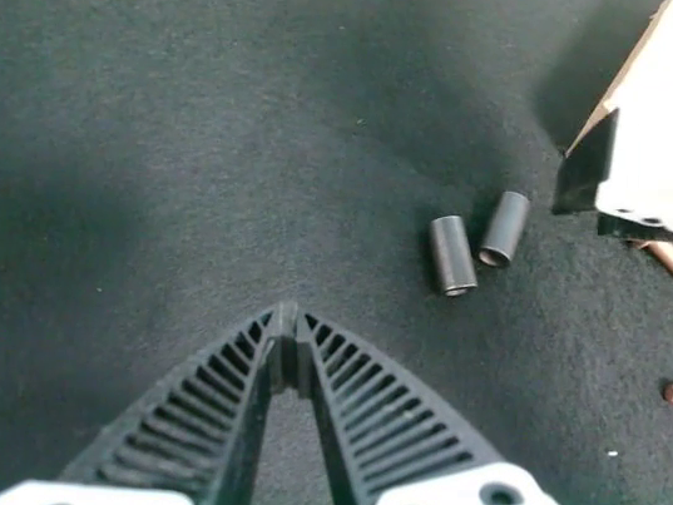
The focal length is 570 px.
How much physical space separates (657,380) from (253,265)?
0.194 metres

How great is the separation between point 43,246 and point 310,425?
0.136 meters

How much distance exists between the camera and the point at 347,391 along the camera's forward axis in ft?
0.335

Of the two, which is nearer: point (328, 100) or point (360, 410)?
point (360, 410)

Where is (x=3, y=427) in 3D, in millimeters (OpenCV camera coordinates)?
(-125, 66, 218)

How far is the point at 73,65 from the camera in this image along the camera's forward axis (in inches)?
10.81

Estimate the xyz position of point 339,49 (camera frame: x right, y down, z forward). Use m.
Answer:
(0.001, -0.108, 0.301)

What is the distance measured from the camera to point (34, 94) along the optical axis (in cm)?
26.8

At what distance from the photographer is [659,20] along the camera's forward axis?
31.6 centimetres

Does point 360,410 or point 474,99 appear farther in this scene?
point 474,99

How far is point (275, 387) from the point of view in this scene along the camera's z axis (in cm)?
12.0

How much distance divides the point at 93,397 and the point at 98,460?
157 millimetres

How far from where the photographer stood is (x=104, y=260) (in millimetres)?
246

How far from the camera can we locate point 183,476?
83 millimetres

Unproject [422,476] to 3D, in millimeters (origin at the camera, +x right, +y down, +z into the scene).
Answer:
(13, 33, 84)

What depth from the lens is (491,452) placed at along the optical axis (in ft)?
0.284

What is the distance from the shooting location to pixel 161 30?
28.9 centimetres

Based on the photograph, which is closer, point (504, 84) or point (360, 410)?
point (360, 410)

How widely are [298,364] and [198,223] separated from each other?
15.5cm

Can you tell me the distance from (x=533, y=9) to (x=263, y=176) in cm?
19.6

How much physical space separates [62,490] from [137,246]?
0.185 meters
